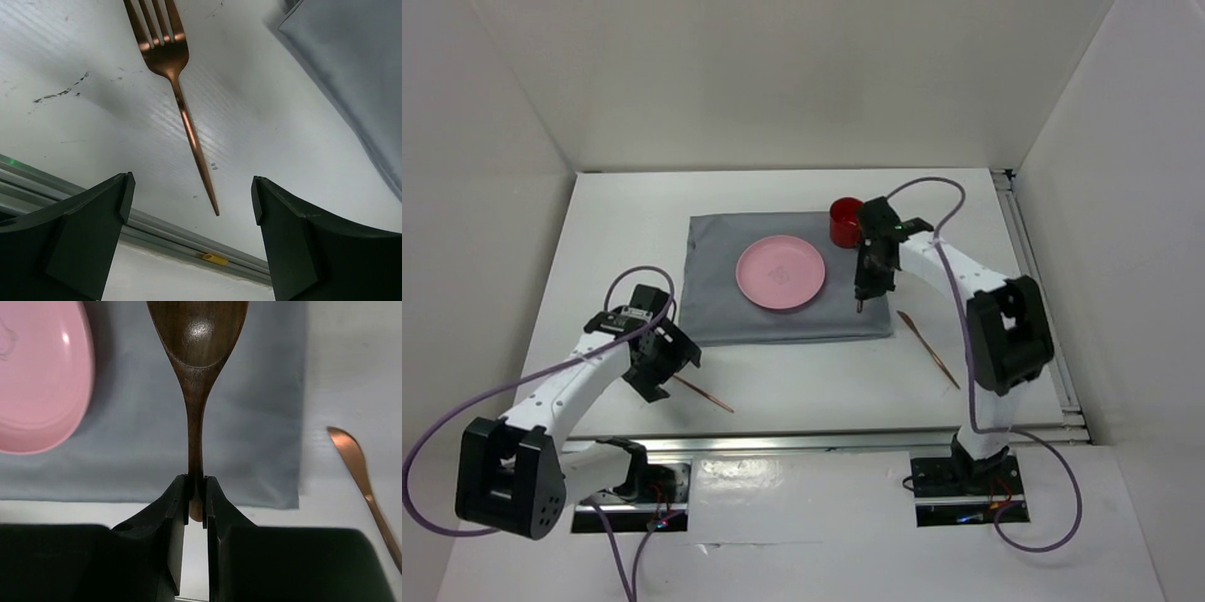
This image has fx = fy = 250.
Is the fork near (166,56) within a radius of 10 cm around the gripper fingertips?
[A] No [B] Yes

B

